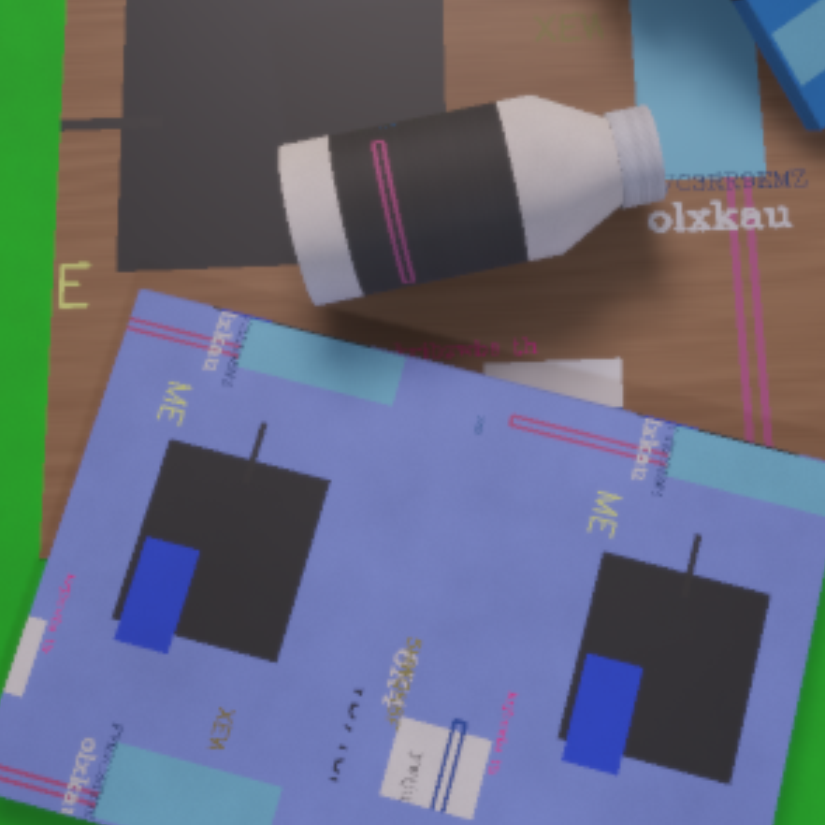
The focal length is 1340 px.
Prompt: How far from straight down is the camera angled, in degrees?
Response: 12 degrees

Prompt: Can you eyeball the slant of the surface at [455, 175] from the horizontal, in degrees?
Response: 8 degrees

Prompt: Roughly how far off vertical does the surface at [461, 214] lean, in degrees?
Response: 55 degrees

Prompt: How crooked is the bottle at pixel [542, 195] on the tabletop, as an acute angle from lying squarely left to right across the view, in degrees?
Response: 11 degrees

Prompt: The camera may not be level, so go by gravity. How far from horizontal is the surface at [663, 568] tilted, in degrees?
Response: 0 degrees

